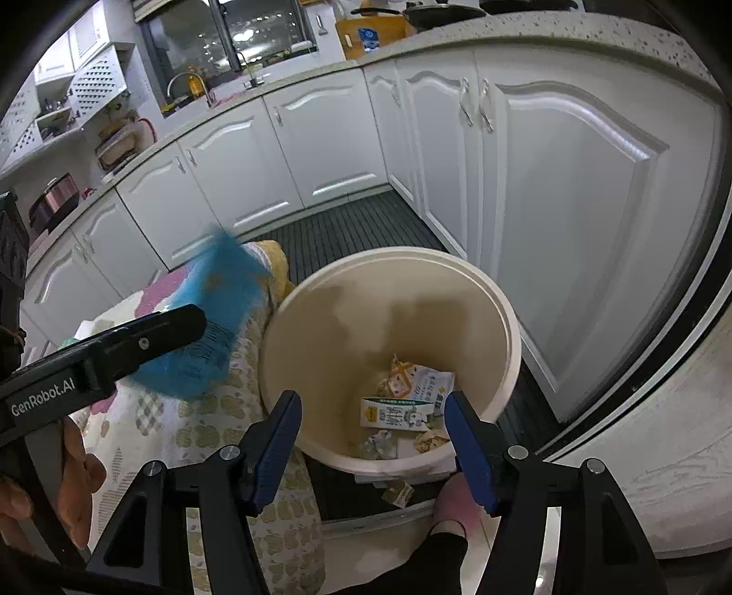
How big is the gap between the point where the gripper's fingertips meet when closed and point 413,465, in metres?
0.09

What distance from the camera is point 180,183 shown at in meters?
1.05

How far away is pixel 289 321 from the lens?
0.32m

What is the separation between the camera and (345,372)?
450 millimetres

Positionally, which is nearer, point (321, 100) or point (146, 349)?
point (146, 349)

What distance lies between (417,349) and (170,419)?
374mm

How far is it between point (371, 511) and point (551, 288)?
1.920ft

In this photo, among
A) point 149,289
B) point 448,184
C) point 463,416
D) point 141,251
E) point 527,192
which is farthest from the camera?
point 141,251

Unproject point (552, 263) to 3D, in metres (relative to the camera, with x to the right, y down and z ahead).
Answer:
(0.319, -0.107, 0.405)

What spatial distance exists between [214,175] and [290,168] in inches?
15.14

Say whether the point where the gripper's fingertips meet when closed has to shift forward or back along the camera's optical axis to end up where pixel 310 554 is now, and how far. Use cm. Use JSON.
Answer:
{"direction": "forward", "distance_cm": 5.3}

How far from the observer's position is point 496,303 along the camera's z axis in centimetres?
27.1

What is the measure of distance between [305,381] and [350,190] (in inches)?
49.89

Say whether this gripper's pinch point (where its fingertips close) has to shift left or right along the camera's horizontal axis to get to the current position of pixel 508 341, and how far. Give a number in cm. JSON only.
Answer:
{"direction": "right", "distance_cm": 13.0}

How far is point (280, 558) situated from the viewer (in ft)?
0.48

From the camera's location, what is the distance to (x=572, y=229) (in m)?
0.32

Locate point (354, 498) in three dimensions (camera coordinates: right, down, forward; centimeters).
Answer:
(-3.1, 38.9, 55.1)

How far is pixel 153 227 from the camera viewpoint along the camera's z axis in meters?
1.16

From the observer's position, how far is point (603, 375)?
33.5 centimetres

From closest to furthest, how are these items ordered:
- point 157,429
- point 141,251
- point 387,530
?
point 157,429, point 387,530, point 141,251

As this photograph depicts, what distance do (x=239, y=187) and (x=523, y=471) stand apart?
4.926 ft

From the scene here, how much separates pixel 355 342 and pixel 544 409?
473mm

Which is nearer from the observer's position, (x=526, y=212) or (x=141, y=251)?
(x=526, y=212)

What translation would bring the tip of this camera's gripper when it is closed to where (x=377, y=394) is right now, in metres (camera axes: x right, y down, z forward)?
(0.015, 0.084, 0.356)

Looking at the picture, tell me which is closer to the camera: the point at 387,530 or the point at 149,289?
the point at 149,289

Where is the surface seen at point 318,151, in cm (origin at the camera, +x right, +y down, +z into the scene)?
(-23.7, -83.7, 115.6)

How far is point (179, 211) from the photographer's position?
115.4cm
